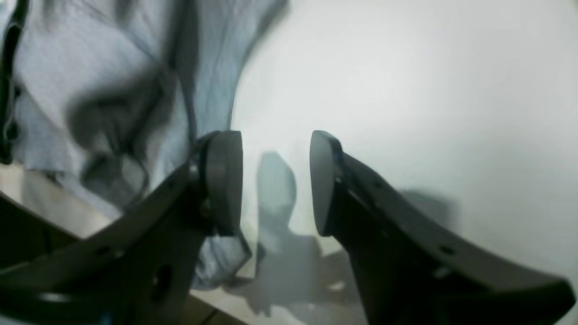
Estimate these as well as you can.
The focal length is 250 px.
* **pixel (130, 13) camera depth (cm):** 16.2
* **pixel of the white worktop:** (406, 90)
